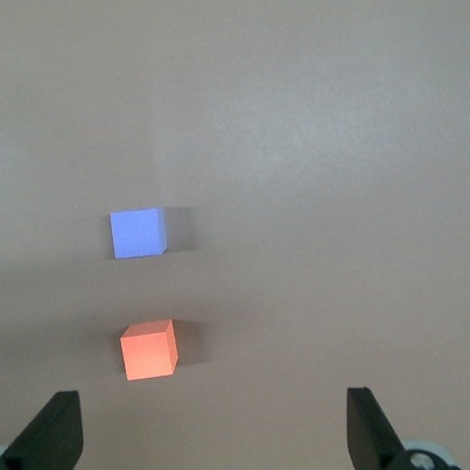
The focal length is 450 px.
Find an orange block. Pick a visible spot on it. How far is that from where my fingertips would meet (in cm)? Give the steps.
Where the fingertips would meet: at (214, 397), depth ~ 16.4 cm
Orange block: at (149, 342), depth ~ 60.1 cm
Ahead = object depth - fingertip depth = 60.1 - 16.4 = 43.7 cm
Right of the fingertips ~ -11.5 cm
Down from the fingertips ~ 8.6 cm
Straight-line distance = sqrt(ahead**2 + right**2 + down**2) = sqrt(43.7**2 + (-11.5)**2 + 8.6**2) = 46.0 cm
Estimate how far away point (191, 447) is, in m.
0.684
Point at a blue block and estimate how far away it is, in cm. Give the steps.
Pixel: (139, 230)
Edges: (113, 235), (164, 230)
Size in pixels = sqrt((164 - 113)**2 + (235 - 230)**2) = 51 px
True size ~ 6.5 cm
Distance = focal length * true size / size in pixels = 450 * 6.5 / 51 = 57.4 cm
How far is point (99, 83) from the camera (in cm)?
61.6
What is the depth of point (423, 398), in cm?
67.8
